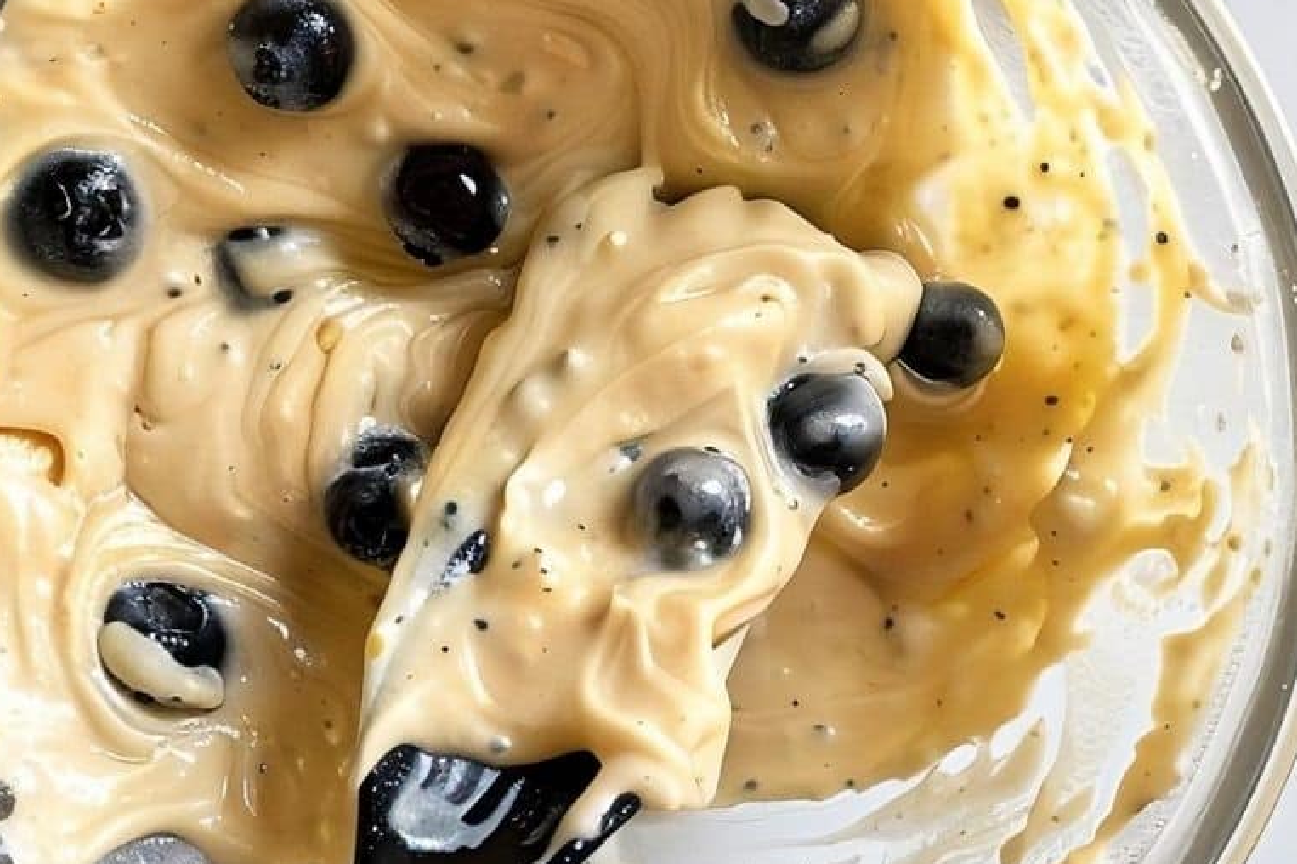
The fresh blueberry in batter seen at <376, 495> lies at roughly 43 cm from the camera.
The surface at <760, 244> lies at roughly 42 cm from the camera.
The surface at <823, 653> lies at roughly 44 cm from the camera.
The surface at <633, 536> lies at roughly 41 cm from the camera.
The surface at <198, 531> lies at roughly 44 cm from the camera.
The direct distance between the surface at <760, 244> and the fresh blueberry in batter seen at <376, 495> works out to 6 cm.
